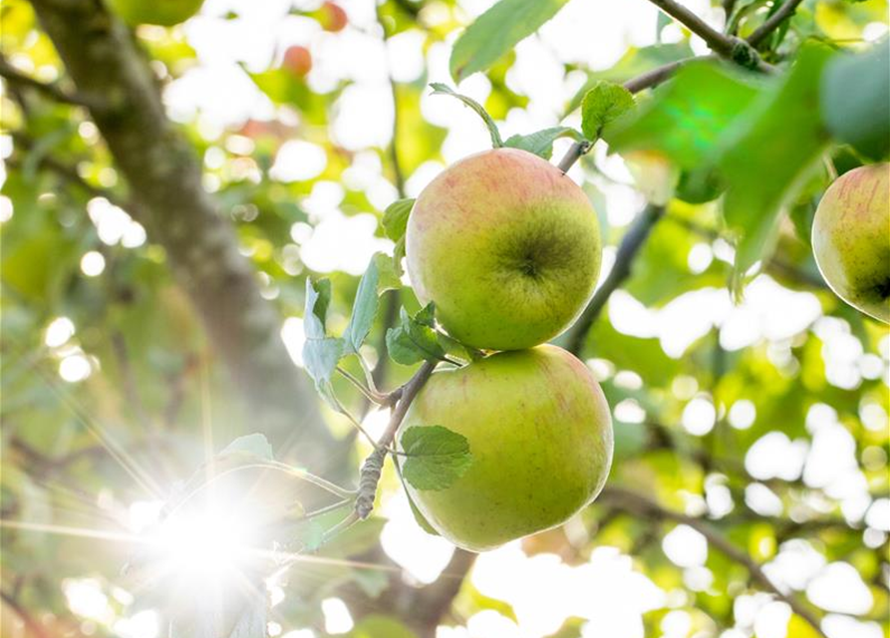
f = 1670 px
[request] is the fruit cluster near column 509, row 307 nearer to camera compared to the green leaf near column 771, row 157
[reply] No
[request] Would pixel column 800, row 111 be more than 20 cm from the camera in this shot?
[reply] Yes
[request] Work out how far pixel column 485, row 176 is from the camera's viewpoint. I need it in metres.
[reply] Approximately 0.612 m.
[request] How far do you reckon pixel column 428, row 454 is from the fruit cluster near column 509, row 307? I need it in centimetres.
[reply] About 6.2 cm apart.
